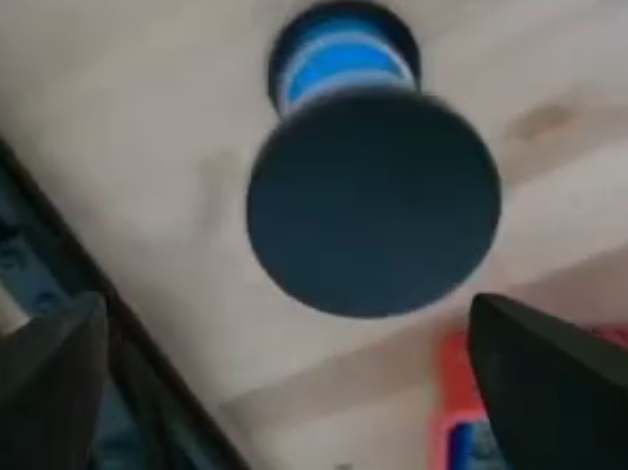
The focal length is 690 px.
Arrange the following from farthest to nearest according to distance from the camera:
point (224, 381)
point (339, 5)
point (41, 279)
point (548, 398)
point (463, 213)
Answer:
point (224, 381)
point (41, 279)
point (339, 5)
point (463, 213)
point (548, 398)

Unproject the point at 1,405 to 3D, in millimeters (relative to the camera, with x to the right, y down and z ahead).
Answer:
(-32, 17, 67)

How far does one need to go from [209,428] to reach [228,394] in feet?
0.06

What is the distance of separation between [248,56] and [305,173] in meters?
0.10

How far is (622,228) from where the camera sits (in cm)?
24.5

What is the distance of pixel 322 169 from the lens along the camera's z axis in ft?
0.42

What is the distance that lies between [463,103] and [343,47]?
50 mm

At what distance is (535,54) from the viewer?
21.5 cm

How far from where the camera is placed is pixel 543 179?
0.775 feet

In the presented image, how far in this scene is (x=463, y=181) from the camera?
12.8cm

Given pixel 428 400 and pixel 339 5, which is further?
pixel 428 400

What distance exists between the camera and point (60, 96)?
222 mm

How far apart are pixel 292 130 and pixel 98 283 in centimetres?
15.2

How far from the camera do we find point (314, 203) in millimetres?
130

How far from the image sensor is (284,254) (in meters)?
0.14

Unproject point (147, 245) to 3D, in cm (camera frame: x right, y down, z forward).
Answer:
(-6.2, 0.4, 25.2)

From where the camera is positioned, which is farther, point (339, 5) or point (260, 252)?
point (339, 5)

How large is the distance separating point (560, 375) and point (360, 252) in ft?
0.17

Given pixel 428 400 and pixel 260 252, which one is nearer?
pixel 260 252

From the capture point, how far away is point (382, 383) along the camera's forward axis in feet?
0.93

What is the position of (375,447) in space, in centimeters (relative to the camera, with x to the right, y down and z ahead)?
(2.5, 8.9, 30.0)

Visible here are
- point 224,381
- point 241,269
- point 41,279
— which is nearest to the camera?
point 41,279
